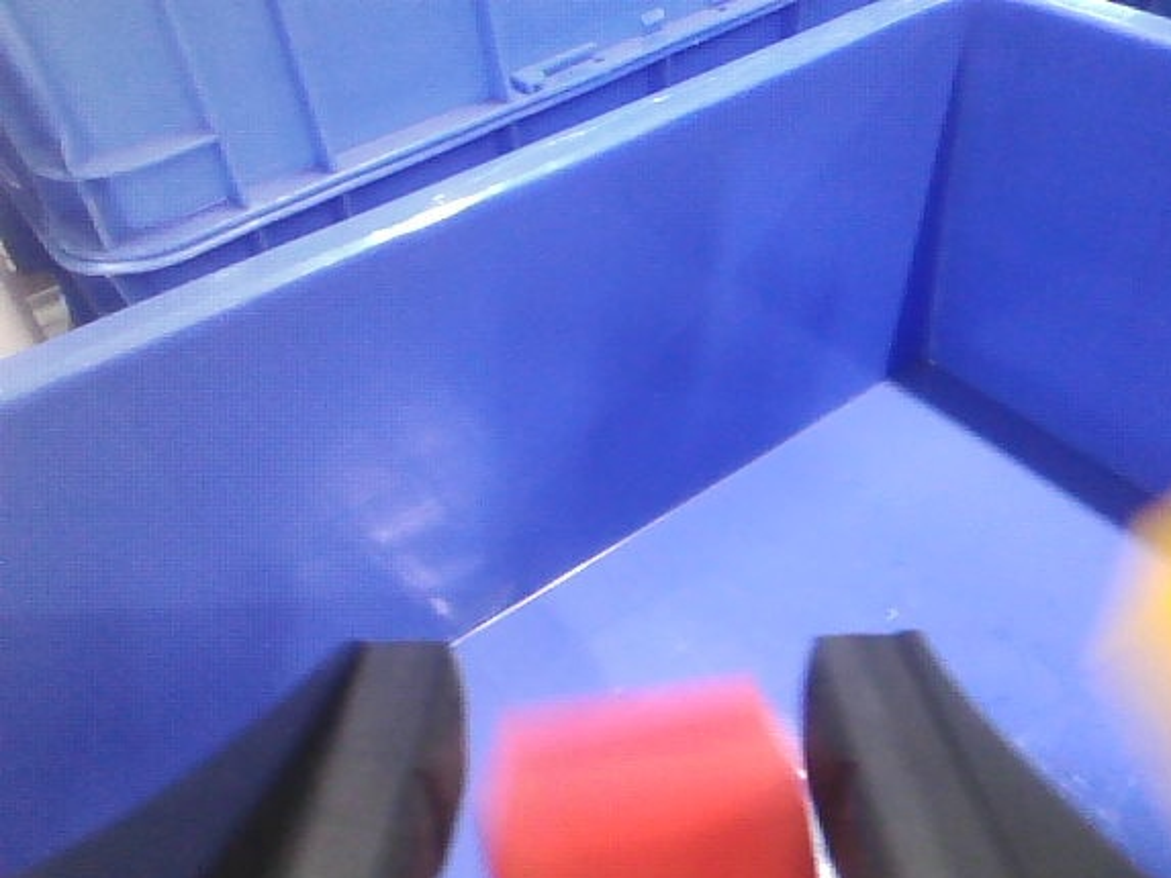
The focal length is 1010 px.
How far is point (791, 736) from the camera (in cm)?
33.1
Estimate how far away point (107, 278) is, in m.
0.31
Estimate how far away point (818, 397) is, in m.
0.46
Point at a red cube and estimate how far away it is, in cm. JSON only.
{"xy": [644, 836], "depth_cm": 10.3}
